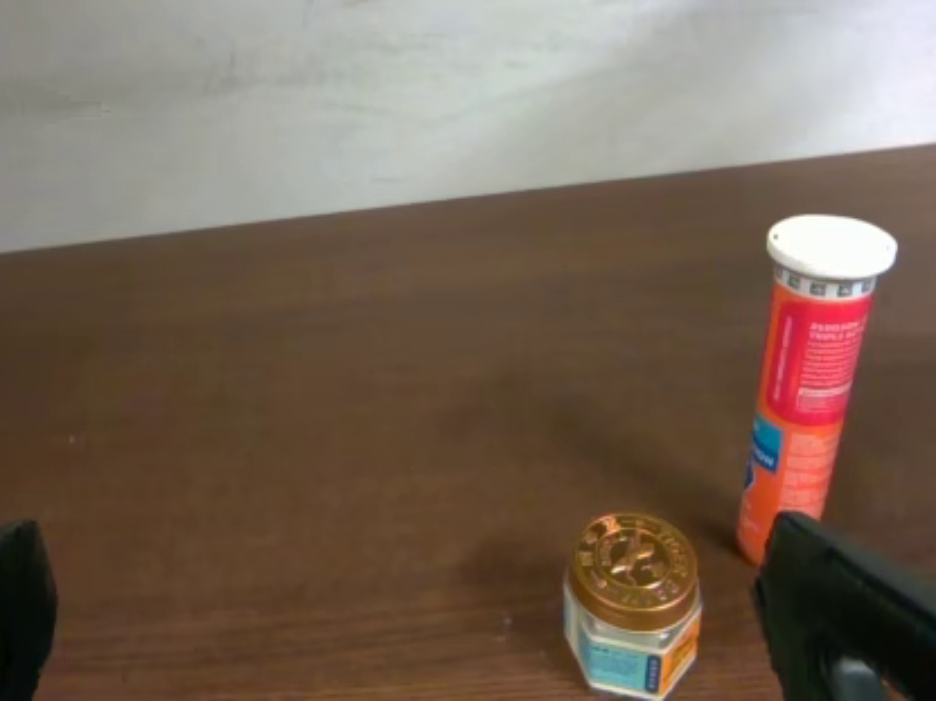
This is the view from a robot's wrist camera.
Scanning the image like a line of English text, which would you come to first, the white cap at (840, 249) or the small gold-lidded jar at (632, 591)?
The small gold-lidded jar
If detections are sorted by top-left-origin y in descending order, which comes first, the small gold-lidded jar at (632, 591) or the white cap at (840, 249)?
The small gold-lidded jar
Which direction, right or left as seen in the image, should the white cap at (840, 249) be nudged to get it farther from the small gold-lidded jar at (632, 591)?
Right
